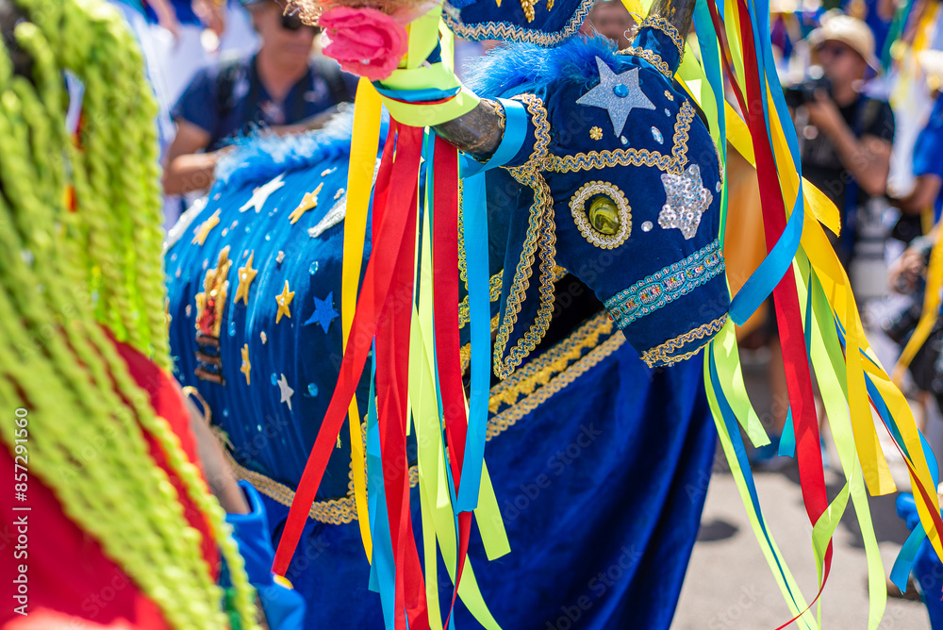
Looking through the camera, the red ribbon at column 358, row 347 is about 171cm away.
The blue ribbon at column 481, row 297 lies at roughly 172cm from the camera.
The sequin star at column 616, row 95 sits 163cm from the camera.
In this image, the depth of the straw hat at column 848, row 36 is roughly 397cm.
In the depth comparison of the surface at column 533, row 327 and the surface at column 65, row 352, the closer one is the surface at column 65, row 352.
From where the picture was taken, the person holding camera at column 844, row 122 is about 400cm away.
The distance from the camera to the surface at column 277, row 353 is 203cm.
